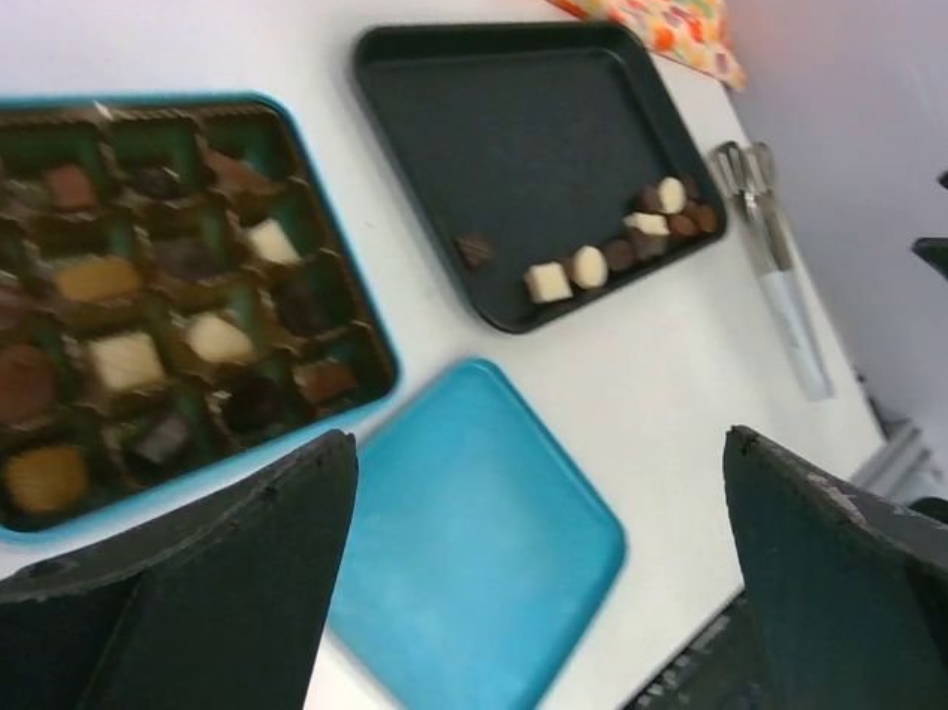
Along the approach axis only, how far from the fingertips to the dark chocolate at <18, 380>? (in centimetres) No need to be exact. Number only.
8
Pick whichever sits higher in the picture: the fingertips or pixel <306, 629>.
the fingertips
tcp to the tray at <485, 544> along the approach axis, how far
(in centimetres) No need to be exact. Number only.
8
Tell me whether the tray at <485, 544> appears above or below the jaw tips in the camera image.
below
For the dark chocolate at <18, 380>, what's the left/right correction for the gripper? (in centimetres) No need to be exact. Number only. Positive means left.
+22
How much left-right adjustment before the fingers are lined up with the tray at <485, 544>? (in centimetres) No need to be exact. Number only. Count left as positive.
+4
